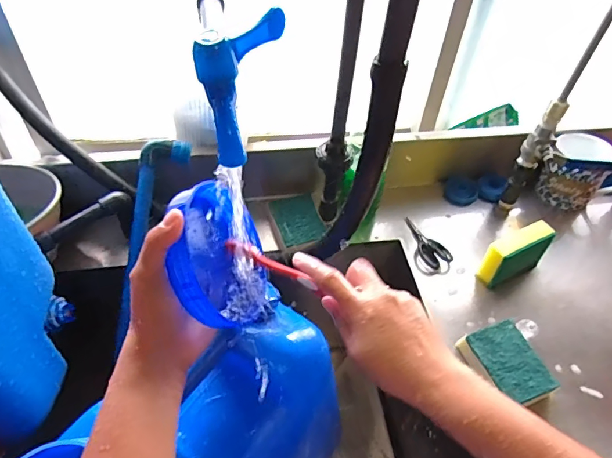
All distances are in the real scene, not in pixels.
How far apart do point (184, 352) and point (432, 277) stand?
0.429 m

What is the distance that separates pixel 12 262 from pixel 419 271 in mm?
514

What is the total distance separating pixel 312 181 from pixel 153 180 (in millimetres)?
280

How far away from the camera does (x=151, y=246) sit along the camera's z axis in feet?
1.064

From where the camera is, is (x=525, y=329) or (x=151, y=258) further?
(x=525, y=329)

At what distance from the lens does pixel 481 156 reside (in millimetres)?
771

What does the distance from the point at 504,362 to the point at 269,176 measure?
477 mm

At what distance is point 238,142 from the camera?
321 millimetres

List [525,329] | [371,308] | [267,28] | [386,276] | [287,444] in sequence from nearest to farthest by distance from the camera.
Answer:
[267,28], [371,308], [287,444], [525,329], [386,276]

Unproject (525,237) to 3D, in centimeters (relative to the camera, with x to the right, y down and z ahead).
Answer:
(30.7, 1.3, 63.0)

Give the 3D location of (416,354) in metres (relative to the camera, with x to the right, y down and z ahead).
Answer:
(0.088, 0.100, 0.357)

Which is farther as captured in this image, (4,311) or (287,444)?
(287,444)

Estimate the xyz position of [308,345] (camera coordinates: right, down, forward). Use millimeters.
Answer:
(3, 116, 446)

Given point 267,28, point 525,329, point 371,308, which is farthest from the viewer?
point 525,329

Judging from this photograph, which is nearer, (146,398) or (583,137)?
(146,398)

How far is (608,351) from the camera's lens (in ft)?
1.936

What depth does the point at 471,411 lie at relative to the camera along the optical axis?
0.331 meters

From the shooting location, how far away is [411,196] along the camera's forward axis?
0.803m

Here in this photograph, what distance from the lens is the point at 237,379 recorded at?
441 mm

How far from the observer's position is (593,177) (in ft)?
2.297

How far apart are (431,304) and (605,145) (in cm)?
38.0

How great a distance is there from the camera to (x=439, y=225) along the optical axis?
729mm

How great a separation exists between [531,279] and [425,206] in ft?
0.671
